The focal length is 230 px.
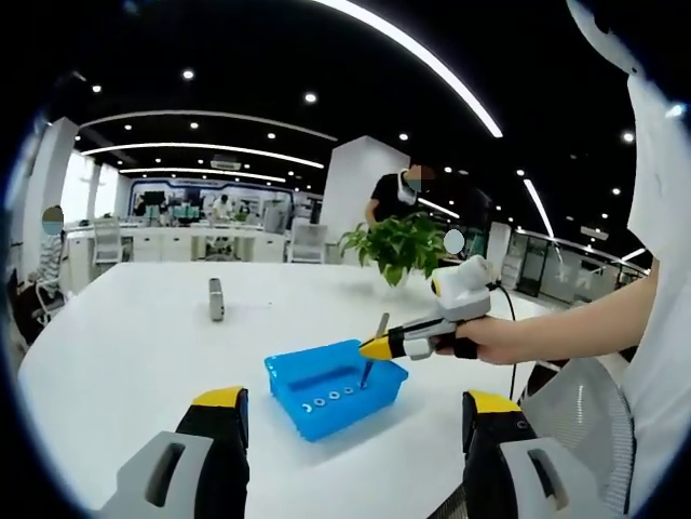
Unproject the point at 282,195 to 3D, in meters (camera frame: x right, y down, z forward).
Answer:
(-1.797, -2.041, 4.867)

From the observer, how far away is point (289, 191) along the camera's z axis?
4945mm

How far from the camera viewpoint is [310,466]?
0.18 m

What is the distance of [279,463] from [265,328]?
327mm

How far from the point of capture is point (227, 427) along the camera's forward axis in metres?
0.06

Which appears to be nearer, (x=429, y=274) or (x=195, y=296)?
(x=195, y=296)

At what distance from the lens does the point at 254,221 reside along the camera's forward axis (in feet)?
15.58

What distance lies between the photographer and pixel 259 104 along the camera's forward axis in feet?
7.74

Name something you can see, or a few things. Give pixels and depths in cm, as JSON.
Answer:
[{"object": "leafy plant", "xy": [398, 243], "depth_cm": 73.4}]

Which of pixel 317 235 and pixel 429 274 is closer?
pixel 429 274

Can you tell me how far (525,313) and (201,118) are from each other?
490.3 cm

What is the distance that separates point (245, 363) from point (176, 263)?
2.719 feet

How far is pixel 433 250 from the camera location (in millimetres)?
767

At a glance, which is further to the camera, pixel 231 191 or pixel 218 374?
pixel 231 191

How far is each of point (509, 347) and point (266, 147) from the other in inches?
209.20

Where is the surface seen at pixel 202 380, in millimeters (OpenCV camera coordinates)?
(-229, 143, 254)

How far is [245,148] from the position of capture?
3787mm

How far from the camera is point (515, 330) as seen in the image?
22.2 cm
